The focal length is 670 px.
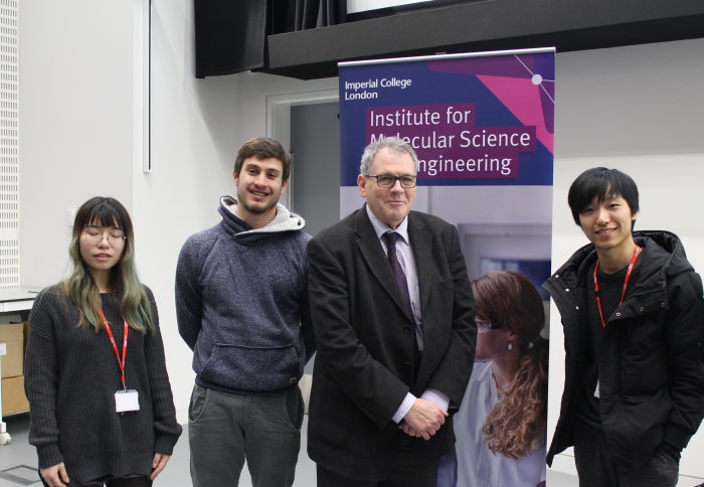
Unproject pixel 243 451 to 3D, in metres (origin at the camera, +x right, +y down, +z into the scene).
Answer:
(-0.34, 0.65, 2.11)

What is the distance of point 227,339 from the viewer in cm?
204

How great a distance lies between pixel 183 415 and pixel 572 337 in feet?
11.3

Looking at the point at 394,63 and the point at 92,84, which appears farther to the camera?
the point at 92,84

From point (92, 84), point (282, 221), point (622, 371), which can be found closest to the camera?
point (622, 371)

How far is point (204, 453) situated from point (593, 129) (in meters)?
2.58

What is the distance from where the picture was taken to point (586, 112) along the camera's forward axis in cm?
356

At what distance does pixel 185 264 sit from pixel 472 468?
1.19m

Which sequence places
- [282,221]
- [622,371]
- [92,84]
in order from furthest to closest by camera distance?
[92,84] → [282,221] → [622,371]

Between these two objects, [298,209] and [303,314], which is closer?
[303,314]

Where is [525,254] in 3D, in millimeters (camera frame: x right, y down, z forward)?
(587, 36, 2281)

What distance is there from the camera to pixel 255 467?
210 cm

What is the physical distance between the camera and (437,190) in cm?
236

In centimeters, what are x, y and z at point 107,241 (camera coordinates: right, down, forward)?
(-69, 0, 189)

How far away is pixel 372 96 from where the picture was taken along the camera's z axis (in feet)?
8.02

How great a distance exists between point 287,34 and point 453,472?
283 centimetres

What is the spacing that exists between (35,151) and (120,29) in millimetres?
1118

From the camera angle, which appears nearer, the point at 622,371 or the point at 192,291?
the point at 622,371

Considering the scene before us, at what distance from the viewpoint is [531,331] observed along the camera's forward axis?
2.30 meters

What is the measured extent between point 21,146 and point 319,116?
6.92 feet

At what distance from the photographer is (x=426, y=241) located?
1.97 meters

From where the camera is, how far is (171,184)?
4449 mm

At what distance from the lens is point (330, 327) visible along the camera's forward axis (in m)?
1.80
